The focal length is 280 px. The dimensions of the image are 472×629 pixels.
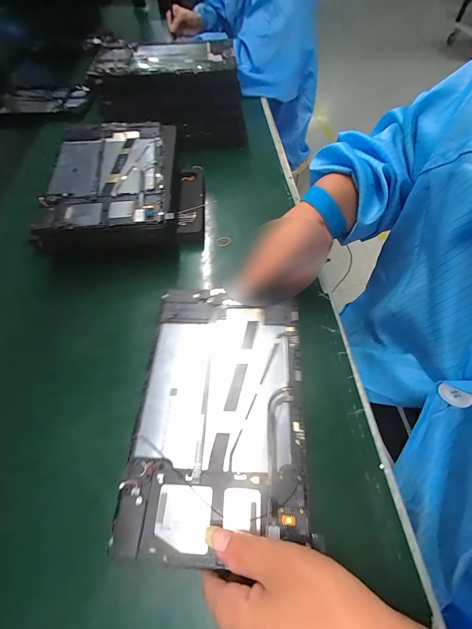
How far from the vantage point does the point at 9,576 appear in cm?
22.4

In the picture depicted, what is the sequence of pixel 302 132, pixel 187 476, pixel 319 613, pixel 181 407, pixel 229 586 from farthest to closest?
pixel 302 132 > pixel 181 407 > pixel 187 476 > pixel 229 586 > pixel 319 613

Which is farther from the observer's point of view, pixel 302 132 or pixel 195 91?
pixel 302 132

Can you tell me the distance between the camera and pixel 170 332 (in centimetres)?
29.9

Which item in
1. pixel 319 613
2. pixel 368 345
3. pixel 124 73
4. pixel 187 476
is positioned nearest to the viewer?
pixel 319 613

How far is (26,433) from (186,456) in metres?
0.171

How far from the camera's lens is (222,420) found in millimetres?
250

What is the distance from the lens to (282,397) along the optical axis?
259mm

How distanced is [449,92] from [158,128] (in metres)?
0.382

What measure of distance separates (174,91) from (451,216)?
0.474m

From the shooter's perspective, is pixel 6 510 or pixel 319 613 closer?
pixel 319 613

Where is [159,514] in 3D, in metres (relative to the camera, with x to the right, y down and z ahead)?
(-0.060, 0.155, 0.219)

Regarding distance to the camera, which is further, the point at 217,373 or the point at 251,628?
the point at 217,373

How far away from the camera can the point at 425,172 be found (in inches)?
9.07

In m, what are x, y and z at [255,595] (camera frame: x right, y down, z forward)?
(0.012, 0.164, 0.164)

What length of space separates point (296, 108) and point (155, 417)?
36.15 inches

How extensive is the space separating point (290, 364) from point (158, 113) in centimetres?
46.0

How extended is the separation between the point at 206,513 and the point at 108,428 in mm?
127

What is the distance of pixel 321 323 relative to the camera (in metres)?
0.334

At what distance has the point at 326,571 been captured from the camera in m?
0.163

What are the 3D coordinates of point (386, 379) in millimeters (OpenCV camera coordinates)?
(146, 63, 274)

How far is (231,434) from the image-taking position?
0.809ft

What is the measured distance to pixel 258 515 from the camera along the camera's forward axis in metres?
0.216
